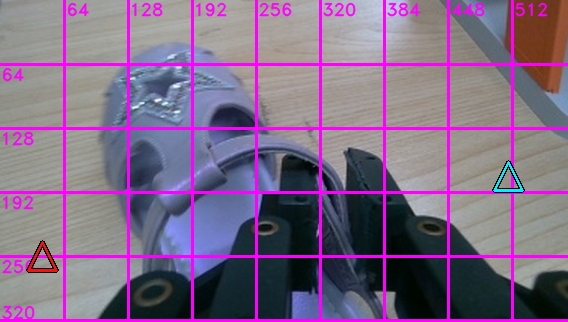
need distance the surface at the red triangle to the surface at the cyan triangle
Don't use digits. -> twenty-two centimetres
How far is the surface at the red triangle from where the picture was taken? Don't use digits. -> fifteen centimetres
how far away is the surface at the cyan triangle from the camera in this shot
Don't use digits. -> fifteen centimetres
